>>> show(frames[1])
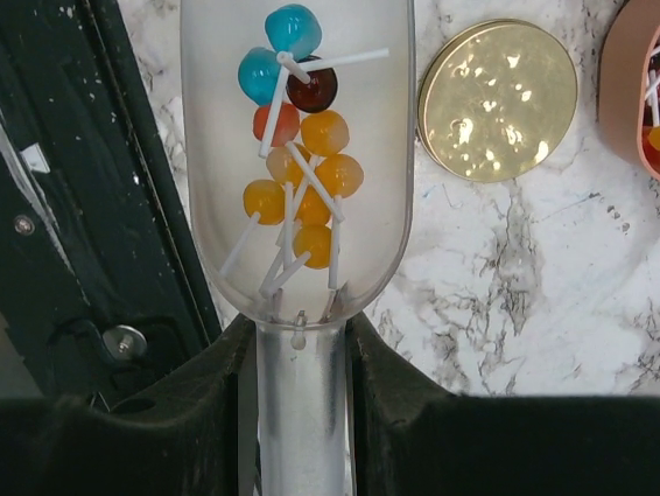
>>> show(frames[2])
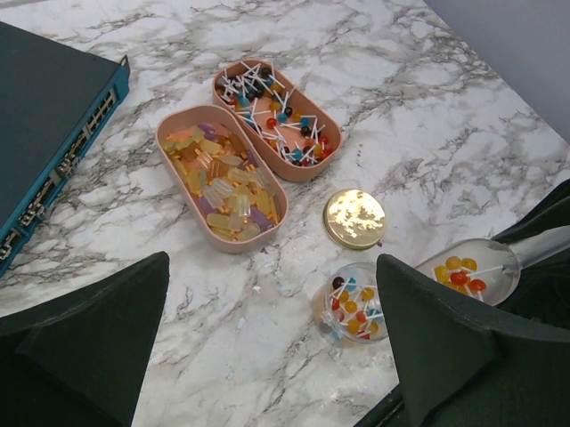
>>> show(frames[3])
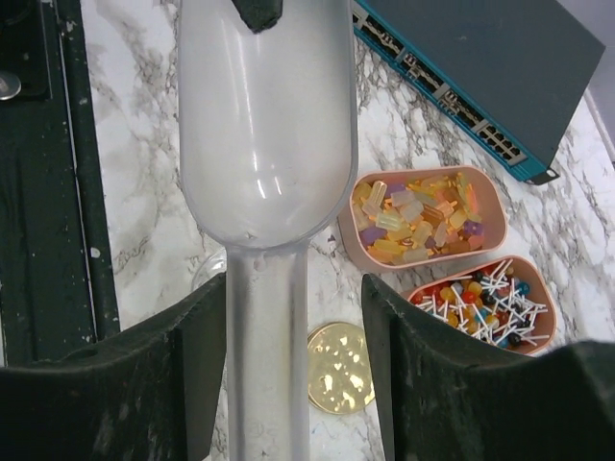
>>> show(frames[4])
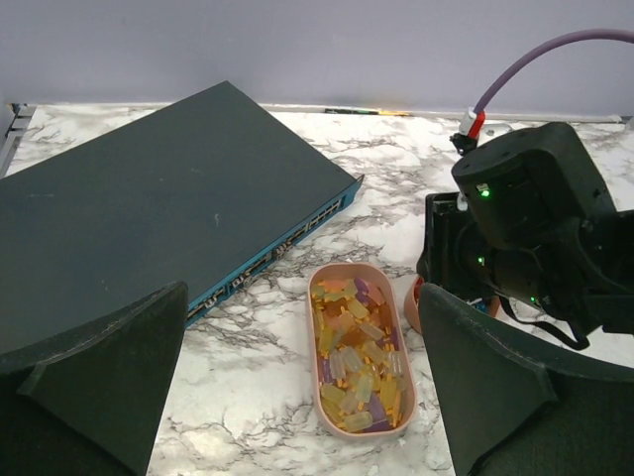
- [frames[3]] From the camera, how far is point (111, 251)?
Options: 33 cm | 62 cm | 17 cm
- 33 cm
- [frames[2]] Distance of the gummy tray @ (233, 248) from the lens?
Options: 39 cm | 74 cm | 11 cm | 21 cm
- 39 cm
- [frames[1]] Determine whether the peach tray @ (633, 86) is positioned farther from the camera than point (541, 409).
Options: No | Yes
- Yes
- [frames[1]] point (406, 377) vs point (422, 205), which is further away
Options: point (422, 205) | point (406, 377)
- point (422, 205)
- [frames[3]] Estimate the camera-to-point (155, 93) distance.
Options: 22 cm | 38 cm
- 38 cm
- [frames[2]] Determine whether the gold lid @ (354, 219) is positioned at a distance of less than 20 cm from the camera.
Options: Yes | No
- No
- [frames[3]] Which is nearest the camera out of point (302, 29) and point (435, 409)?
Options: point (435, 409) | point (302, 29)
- point (435, 409)
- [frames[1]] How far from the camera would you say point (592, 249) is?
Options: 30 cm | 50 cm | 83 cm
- 30 cm
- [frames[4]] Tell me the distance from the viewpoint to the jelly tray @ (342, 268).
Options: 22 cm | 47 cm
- 47 cm
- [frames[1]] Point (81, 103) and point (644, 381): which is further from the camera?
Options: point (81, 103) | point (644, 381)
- point (644, 381)
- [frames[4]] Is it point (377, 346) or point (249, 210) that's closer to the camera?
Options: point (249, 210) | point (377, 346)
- point (377, 346)
